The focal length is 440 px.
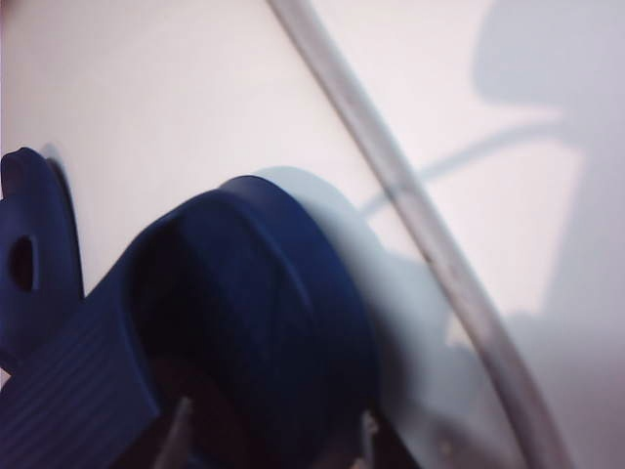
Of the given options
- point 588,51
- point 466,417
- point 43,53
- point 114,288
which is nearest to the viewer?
point 588,51

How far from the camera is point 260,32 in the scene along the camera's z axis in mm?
160

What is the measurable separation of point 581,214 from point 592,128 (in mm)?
17

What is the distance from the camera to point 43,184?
1.073 ft

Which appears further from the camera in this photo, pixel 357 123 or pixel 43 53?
pixel 43 53

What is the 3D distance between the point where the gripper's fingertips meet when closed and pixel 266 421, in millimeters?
42

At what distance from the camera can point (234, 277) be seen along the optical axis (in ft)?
0.449

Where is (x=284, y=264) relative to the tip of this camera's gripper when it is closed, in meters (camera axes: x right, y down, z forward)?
(0.000, -0.029, 0.021)

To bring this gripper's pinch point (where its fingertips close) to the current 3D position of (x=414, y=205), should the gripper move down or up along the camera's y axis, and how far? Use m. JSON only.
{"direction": "up", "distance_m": 0.044}

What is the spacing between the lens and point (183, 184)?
209mm

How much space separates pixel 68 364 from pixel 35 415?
0.019m

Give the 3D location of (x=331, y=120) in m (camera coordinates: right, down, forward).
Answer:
(0.004, -0.035, 0.138)

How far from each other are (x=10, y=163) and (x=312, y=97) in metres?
0.318

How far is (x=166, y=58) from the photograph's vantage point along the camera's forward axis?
0.214m

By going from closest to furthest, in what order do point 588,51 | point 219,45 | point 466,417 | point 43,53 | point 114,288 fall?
point 588,51 < point 466,417 < point 114,288 < point 219,45 < point 43,53

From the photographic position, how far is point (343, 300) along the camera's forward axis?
0.119 meters

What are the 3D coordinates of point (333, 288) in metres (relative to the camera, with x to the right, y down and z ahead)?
(0.004, 0.015, 0.119)

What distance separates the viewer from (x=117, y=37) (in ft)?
0.843

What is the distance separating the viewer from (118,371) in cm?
13.6

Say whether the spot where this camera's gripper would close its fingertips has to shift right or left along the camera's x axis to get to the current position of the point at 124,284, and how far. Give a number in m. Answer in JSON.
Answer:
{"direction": "left", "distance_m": 0.056}

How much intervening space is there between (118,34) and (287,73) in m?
0.159

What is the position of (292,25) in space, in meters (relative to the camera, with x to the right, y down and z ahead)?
(-0.008, -0.068, 0.147)

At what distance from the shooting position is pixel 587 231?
0.089 m

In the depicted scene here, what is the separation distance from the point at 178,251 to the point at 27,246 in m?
0.220

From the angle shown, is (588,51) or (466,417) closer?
(588,51)

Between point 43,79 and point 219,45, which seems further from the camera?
point 43,79

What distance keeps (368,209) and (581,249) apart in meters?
0.056
